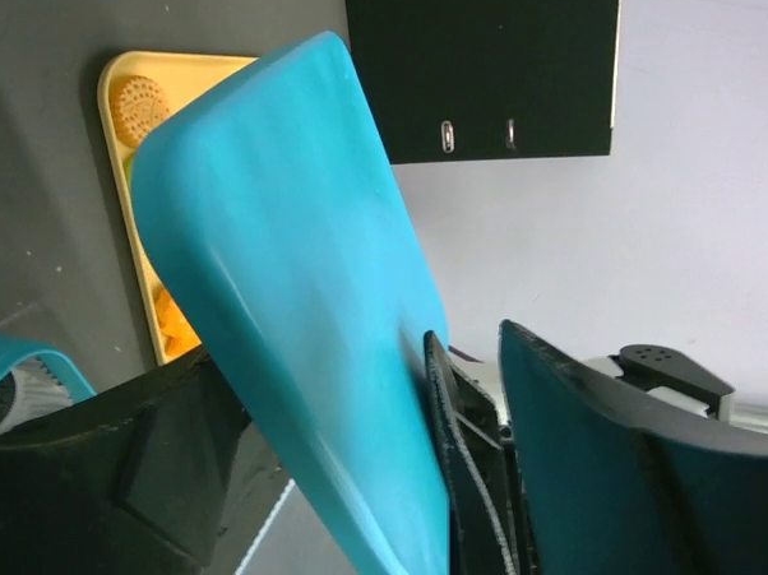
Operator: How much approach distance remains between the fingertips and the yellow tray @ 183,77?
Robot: about 27.2 centimetres
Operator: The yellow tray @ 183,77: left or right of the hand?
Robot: left
